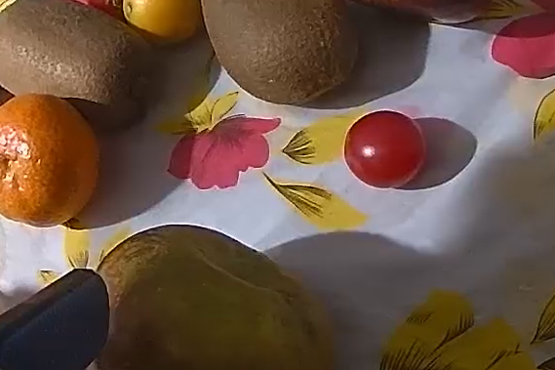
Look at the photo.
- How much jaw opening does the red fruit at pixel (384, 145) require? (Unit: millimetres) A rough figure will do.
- 26 millimeters.
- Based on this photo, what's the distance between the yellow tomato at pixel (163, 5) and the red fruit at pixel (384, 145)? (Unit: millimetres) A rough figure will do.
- 100 millimeters.
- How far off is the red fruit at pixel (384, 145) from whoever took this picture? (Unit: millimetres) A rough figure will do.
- 233 millimeters.
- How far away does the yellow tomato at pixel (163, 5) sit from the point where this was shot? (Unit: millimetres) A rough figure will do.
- 265 millimeters.
